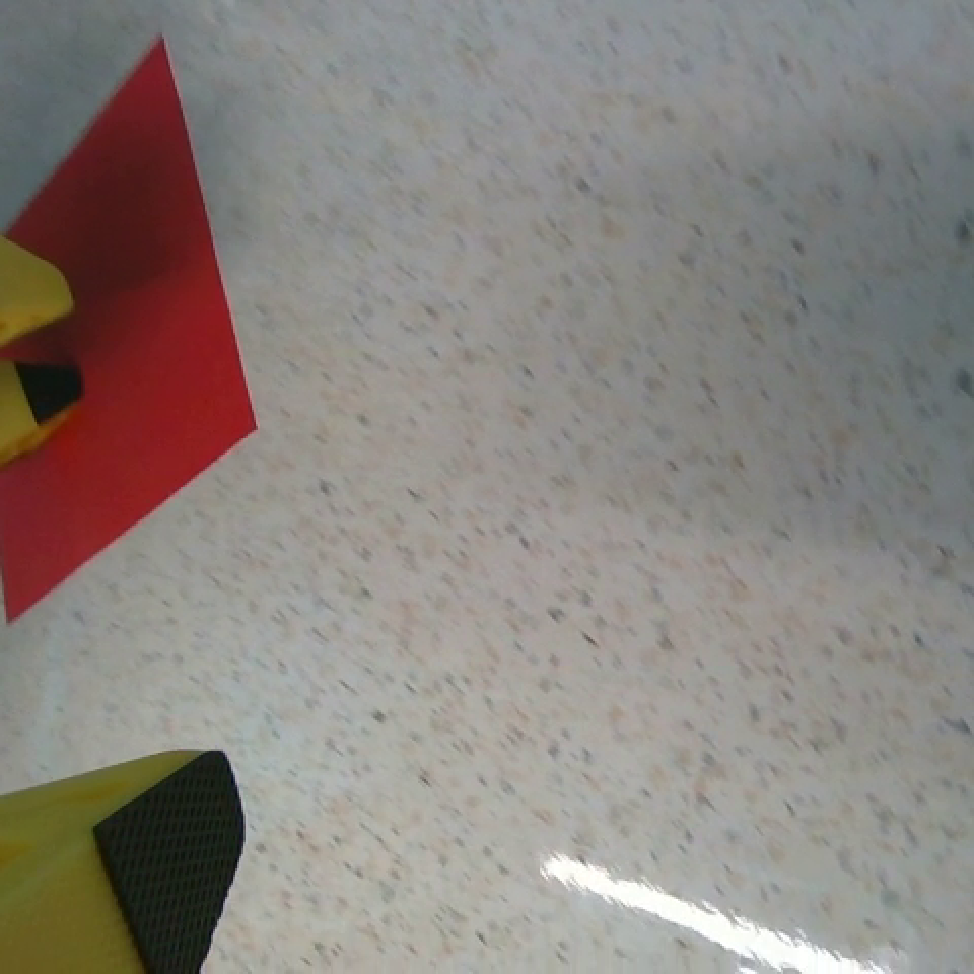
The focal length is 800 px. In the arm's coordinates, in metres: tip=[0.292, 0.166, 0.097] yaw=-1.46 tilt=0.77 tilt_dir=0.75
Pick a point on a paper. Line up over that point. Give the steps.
Paper: at (128, 325)
Spot straight below the gripper: (828, 702)
Gap right in the image ≈ -0.280 m
Gap up in the image ≈ 0.137 m
Image right, in the arm's axes = (cos(yaw), sin(yaw)) = (cos(-1.46), sin(-1.46)) = (0.111, -0.994)
Image up, in the arm's axes = (-sin(yaw), cos(yaw)) = (0.994, 0.111)
Move = gap right · image right + gap up · image up = -0.280 · (0.111, -0.994) + 0.137 · (0.994, 0.111) = (0.105, 0.294) m
Goal = tip + move = (0.292, 0.166) + (0.105, 0.294) = (0.397, 0.460) m
Length of the move = √(0.105² + 0.294²) = 0.312 m
Lined up before moving (within 0.02 m)? 0.312 ≥ 0.02, so no
